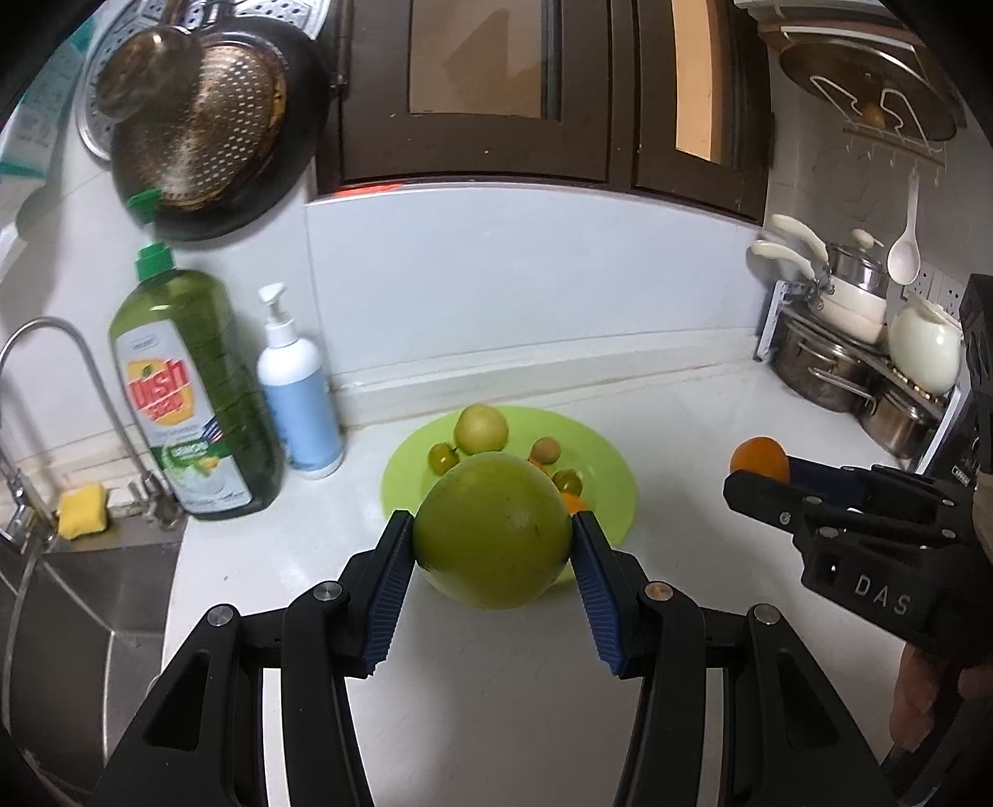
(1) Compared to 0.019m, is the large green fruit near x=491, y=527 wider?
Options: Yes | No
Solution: Yes
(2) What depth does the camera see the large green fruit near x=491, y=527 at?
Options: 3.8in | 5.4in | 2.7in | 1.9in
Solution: 3.8in
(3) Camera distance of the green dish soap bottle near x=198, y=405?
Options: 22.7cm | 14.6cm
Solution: 22.7cm
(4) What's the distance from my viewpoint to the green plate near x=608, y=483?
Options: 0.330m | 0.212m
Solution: 0.330m
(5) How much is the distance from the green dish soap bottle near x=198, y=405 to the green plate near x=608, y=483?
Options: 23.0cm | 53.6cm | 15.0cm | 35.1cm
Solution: 35.1cm
